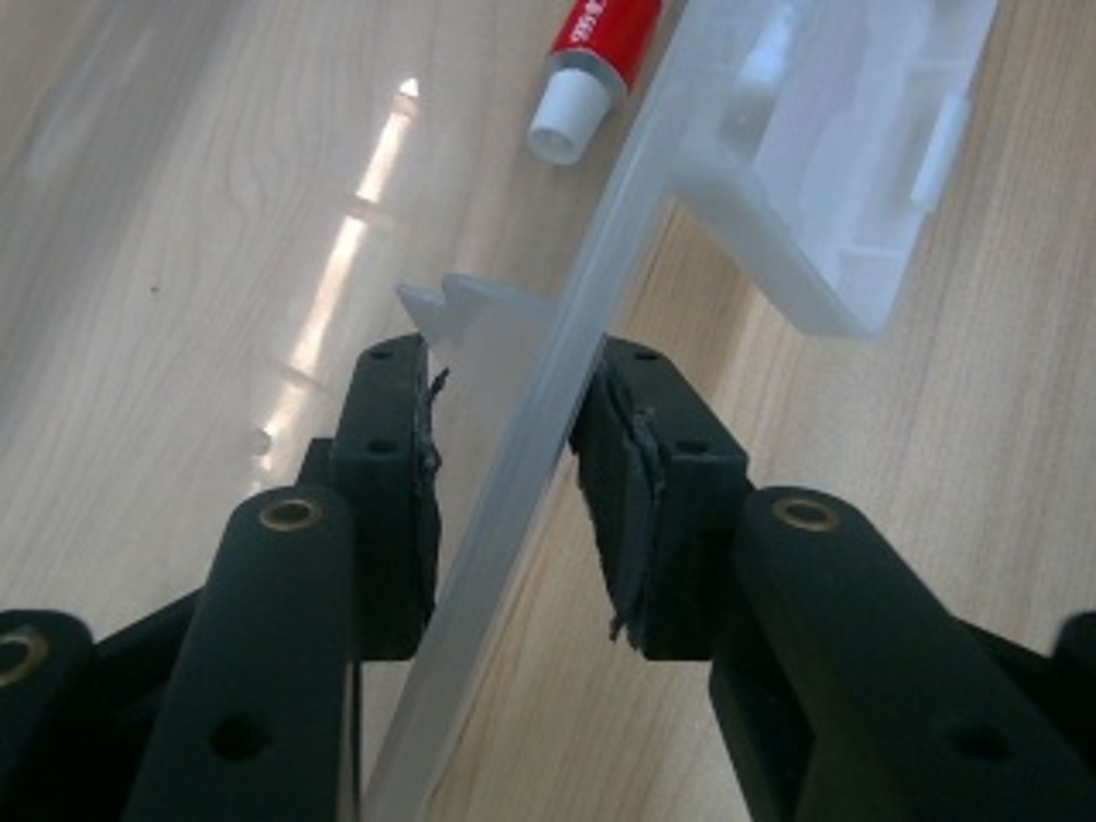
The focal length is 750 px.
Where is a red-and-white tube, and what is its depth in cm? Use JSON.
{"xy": [597, 49], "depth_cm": 16.5}
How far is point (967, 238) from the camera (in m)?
0.17
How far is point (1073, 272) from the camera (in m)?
0.16
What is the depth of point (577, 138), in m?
0.17
